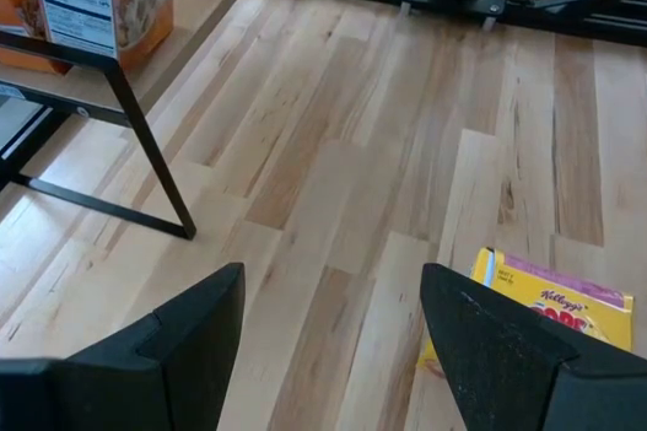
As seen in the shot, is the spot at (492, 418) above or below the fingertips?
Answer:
The spot at (492, 418) appears below the fingertips in the shot.
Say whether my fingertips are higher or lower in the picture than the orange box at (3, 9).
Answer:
In the picture, the fingertips appear lower than the orange box at (3, 9).
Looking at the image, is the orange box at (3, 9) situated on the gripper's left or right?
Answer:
Left for the orange box at (3, 9).
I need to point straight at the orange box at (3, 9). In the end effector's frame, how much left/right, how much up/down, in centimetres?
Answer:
Move the gripper 16.8 cm to the left and 8.6 cm up.
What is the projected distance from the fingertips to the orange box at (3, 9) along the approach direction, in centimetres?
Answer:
Approx. 13.4 cm.
